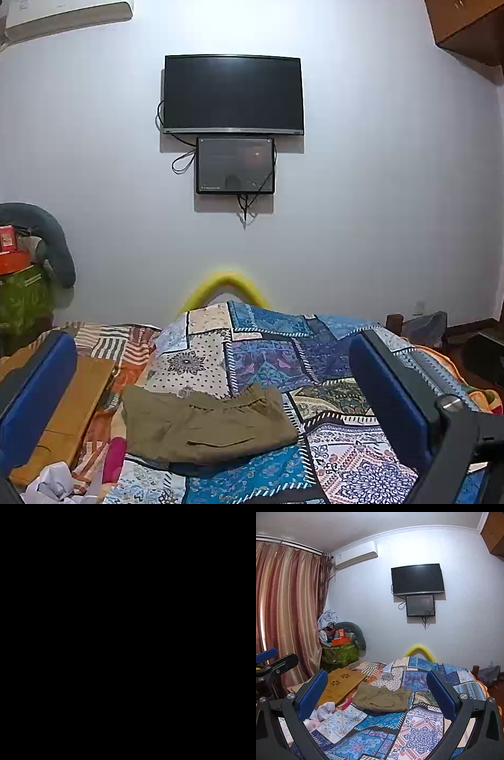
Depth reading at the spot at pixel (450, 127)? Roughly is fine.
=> It's roughly 6 feet from the lens.
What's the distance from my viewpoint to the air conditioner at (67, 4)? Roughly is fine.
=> That's 4 feet.
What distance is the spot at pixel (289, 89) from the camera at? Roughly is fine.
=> The spot at pixel (289, 89) sits about 5 feet away.
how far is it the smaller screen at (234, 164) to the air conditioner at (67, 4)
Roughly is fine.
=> They're about 5 feet apart.
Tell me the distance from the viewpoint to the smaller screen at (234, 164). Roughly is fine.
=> That's 5 feet.
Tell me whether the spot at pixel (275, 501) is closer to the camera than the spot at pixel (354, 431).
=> yes
